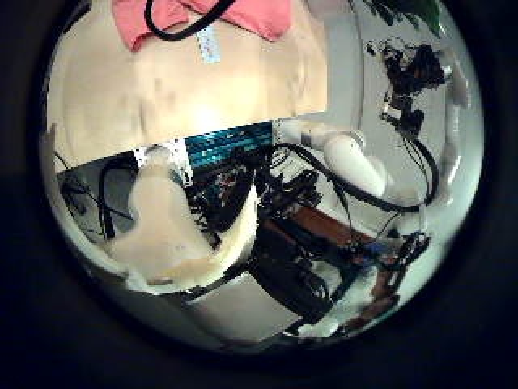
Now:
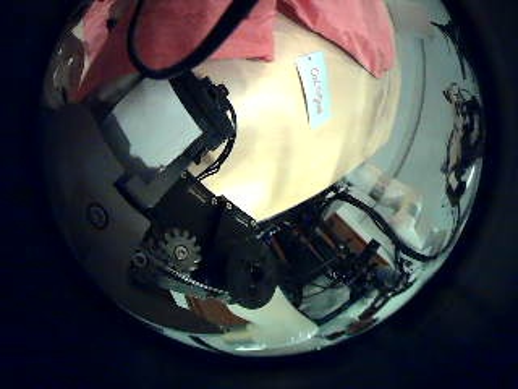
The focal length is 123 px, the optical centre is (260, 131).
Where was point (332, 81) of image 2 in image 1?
[218, 41]
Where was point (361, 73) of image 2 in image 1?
[249, 39]
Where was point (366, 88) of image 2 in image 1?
[258, 46]
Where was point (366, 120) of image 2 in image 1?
[269, 73]
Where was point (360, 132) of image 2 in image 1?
[263, 80]
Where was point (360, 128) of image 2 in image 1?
[262, 77]
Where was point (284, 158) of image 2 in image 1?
[188, 78]
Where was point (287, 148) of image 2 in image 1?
[190, 72]
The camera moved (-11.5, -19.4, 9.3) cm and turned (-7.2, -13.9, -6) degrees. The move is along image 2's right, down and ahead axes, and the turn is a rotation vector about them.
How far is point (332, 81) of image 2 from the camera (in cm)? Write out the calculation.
Match in image 1: (218, 41)
Lens distortion: too large to triangulate
Estimated depth ~ 14.1 cm
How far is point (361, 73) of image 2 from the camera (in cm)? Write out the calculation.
Match in image 1: (249, 39)
Lens distortion: too large to triangulate
Estimated depth ~ 16.5 cm
